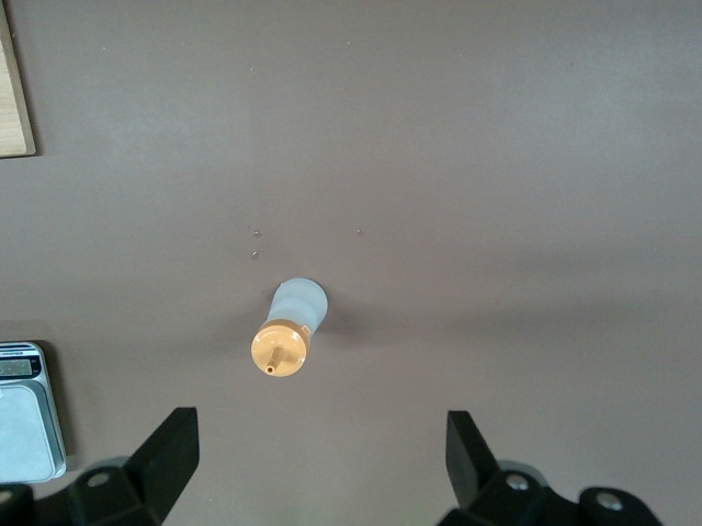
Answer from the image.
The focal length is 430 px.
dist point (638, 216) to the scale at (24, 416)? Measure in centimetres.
84.6 centimetres
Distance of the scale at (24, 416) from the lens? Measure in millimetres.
567 millimetres
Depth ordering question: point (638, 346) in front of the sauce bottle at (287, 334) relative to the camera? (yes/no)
No
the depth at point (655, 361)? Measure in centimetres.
56.8 centimetres
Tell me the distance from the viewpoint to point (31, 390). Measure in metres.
0.560 metres
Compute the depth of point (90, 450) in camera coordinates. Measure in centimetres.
61.6 centimetres
